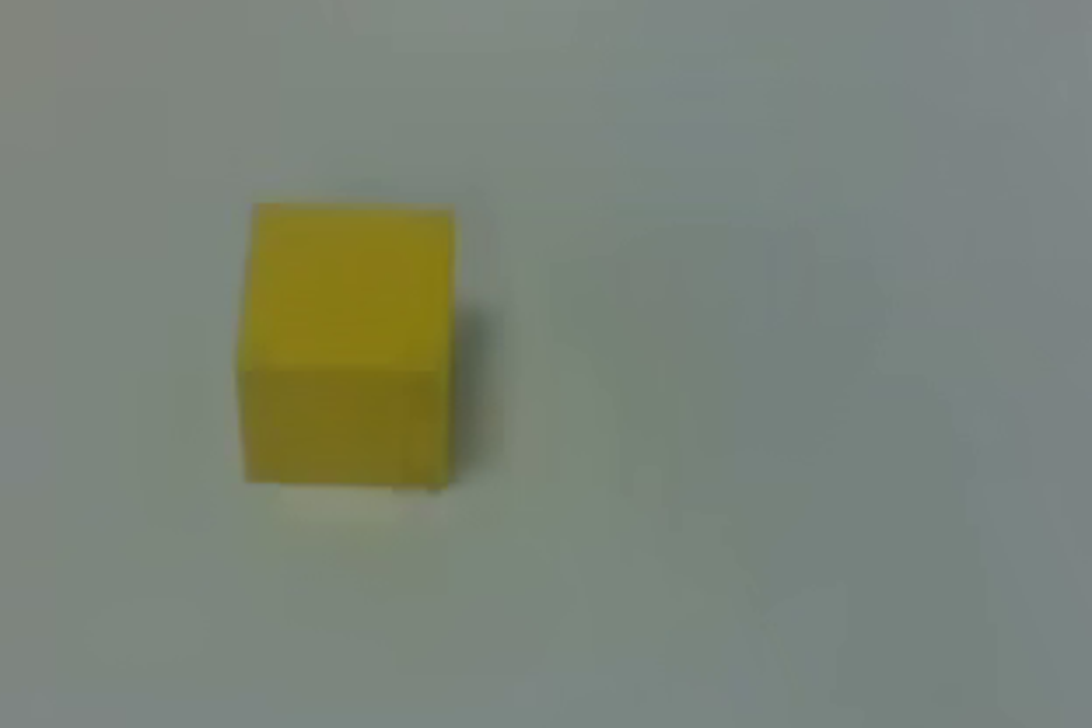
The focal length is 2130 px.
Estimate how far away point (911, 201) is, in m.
0.48
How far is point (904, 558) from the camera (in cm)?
41.8
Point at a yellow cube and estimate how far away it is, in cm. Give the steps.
Position in the image: (344, 320)
Opposite edges: (342, 486), (349, 209)
Size in the image = √((349 − 342)² + (486 − 209)²) = 277 px
Actual size ≈ 5.4 cm
Depth = focal length × actual size ÷ size in the image = 2130 × 5.4 ÷ 277 = 41.5 cm
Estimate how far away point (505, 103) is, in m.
0.49
